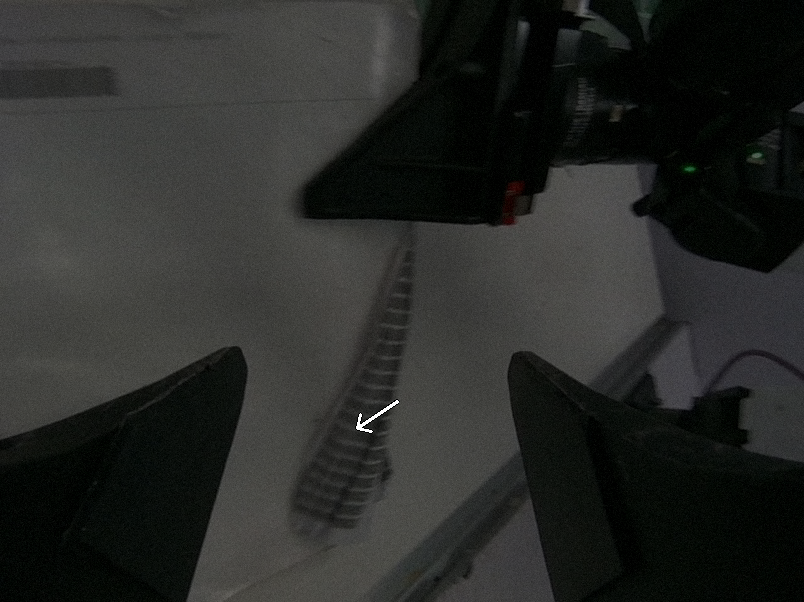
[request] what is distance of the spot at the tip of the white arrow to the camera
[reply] 269 mm or so.
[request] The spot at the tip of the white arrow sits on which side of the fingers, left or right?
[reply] Left for the spot at the tip of the white arrow.
